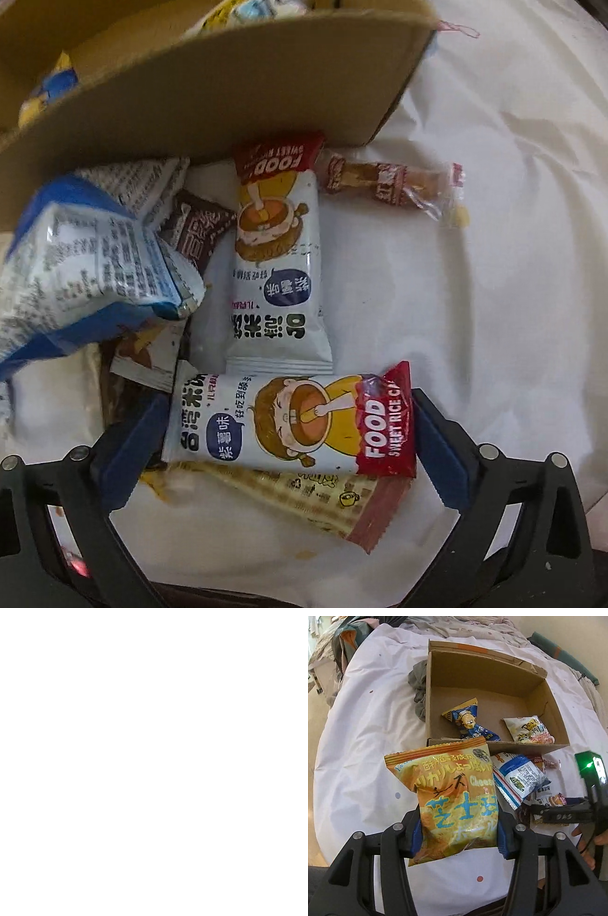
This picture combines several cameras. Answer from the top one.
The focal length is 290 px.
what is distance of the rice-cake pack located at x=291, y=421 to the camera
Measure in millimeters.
90 mm
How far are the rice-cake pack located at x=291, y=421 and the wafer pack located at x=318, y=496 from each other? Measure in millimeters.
34 mm
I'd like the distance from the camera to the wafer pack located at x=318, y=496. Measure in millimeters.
90 mm
